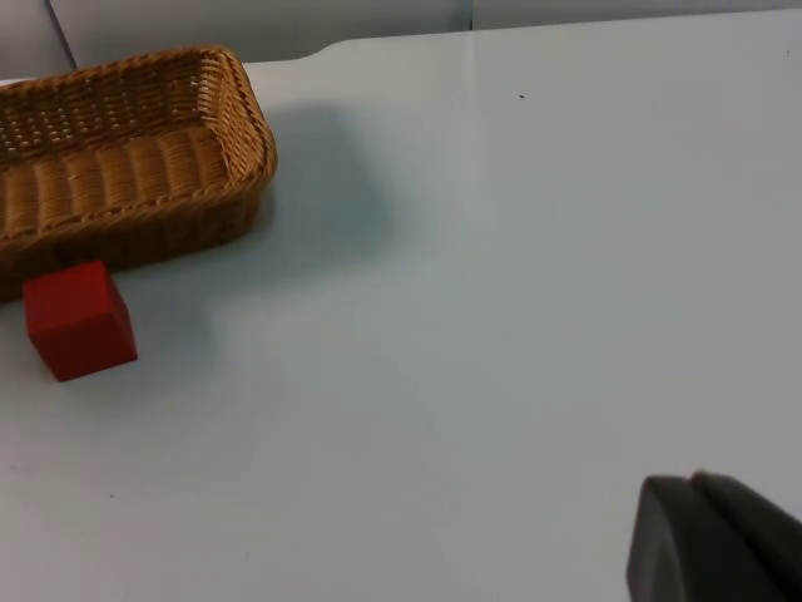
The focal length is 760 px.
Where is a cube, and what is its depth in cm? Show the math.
Position in the image: (82, 320)
Edge pixels: (61, 271), (93, 373)
Apparent size = sqrt((93 - 61)**2 + (373 - 271)**2) = 107 px
True size ~ 6.7 cm
Depth = focal length * true size / apparent size = 760 * 6.7 / 107 = 47.6 cm
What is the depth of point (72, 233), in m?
0.50
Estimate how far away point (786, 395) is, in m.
0.46
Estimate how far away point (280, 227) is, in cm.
57.5
